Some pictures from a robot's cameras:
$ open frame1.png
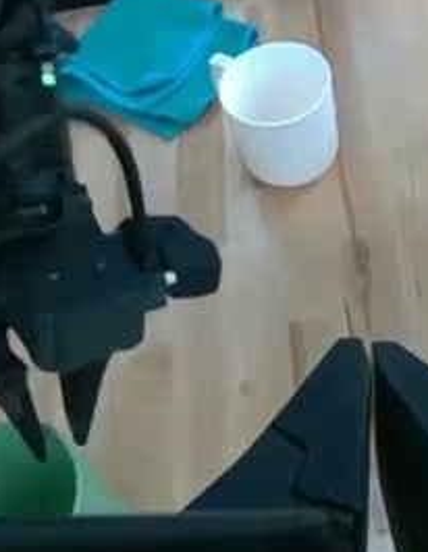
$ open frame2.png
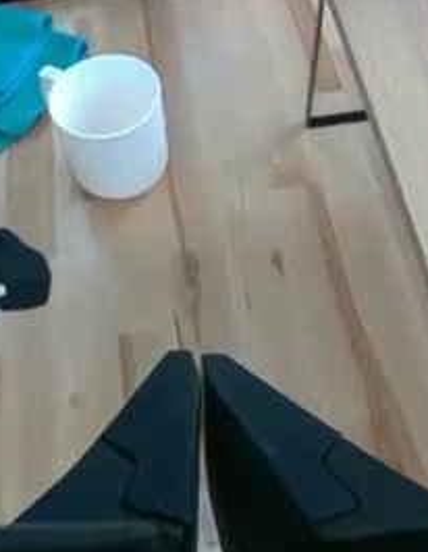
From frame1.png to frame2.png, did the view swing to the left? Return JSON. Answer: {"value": "no"}
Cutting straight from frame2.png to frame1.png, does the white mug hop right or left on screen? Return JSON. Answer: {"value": "right"}
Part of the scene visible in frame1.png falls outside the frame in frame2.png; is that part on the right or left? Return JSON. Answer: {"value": "left"}
